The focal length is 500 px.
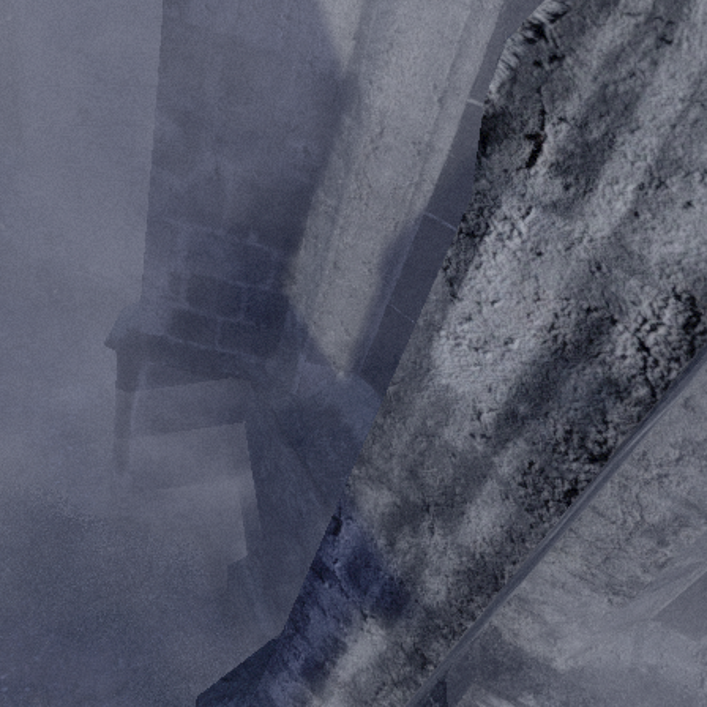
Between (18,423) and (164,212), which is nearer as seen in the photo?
(164,212)

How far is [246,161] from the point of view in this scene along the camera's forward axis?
3.60 meters

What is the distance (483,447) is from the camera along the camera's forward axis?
1.12 m

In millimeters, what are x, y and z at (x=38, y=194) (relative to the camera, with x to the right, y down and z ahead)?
(-4461, -2214, 7459)

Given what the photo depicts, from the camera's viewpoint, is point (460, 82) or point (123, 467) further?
point (123, 467)

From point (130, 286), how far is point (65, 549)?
4.19m

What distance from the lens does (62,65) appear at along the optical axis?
21.8ft

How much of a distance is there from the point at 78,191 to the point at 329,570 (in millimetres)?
7478

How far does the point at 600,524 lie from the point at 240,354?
10.1 ft

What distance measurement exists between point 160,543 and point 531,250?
5212mm

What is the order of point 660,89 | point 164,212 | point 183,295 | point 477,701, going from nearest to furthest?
point 660,89 → point 477,701 → point 164,212 → point 183,295

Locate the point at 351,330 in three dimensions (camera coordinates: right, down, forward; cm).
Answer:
(-1, -16, 378)

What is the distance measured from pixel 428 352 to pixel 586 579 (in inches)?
75.2

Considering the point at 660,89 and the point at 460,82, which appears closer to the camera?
the point at 660,89

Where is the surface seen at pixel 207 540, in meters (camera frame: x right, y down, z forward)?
(-1.57, 2.03, 5.31)

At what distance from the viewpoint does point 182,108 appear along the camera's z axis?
3414 millimetres

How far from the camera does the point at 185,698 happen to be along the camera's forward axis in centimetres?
394

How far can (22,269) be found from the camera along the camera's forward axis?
8.06 meters

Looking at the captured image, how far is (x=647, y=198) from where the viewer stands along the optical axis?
842 mm

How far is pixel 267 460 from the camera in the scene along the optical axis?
14.0 ft

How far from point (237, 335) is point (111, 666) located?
3.07 meters

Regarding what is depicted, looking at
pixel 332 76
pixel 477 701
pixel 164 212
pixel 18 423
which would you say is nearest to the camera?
pixel 477 701

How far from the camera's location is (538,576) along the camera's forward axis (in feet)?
8.10
